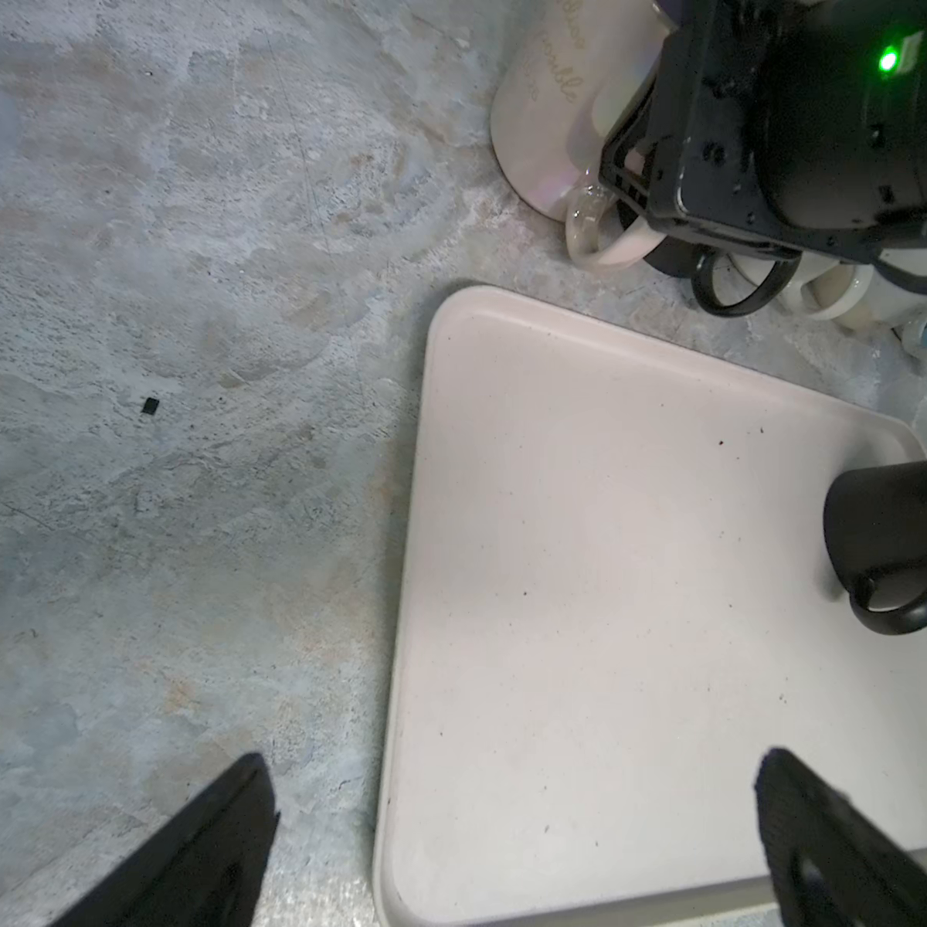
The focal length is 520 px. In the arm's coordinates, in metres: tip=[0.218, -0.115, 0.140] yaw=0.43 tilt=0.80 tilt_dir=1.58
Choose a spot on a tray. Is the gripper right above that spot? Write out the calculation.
Tray: at (633, 635)
Going straight down, the gripper lands at: (379, 692)
Offset right in the image ≈ 0.126 m
Offset up in the image ≈ 0.019 m
Image right, in the arm's axes = (cos(yaw), sin(yaw)) = (cos(0.43), sin(0.43)) = (0.909, 0.417)
Image up, in the arm's axes = (-sin(yaw), cos(yaw)) = (-0.417, 0.909)
Move = offset right × image right + offset up × image up = 0.126 × (0.909, 0.417) + 0.019 × (-0.417, 0.909) = (0.107, 0.070) m
Target = tip + move = (0.218, -0.115) + (0.107, 0.070) = (0.325, -0.045) m
Distance to move = √(0.107² + 0.070²) = 0.128 m
Lined up (within 0.02 m)? 0.128 ≥ 0.02, so no
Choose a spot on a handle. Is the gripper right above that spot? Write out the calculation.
Handle: at (901, 619)
Going straight down, the gripper lands at: (379, 692)
Offset right in the image ≈ 0.264 m
Offset up in the image ≈ 0.025 m
Image right, in the arm's axes = (cos(yaw), sin(yaw)) = (cos(0.43), sin(0.43)) = (0.909, 0.417)
Image up, in the arm's axes = (-sin(yaw), cos(yaw)) = (-0.417, 0.909)
Move = offset right × image right + offset up × image up = 0.264 × (0.909, 0.417) + 0.025 × (-0.417, 0.909) = (0.230, 0.133) m
Target = tip + move = (0.218, -0.115) + (0.230, 0.133) = (0.448, 0.018) m
Distance to move = √(0.230² + 0.133²) = 0.266 m
Lined up (within 0.02 m)? 0.266 ≥ 0.02, so no
